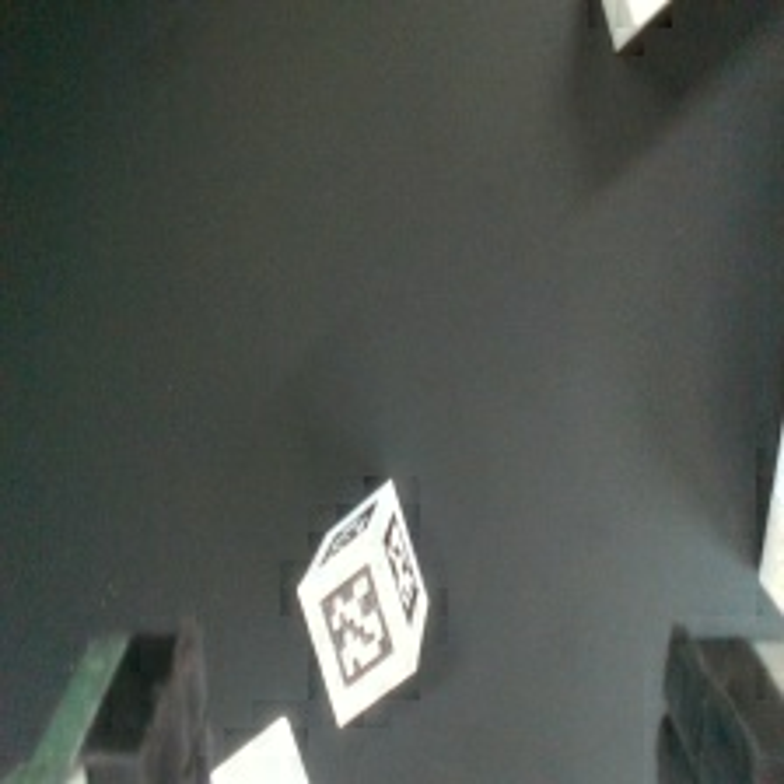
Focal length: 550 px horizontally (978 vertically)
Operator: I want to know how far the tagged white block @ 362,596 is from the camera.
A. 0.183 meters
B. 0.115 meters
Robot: A.
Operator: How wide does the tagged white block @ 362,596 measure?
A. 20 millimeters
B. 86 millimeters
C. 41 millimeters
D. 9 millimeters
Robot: C.
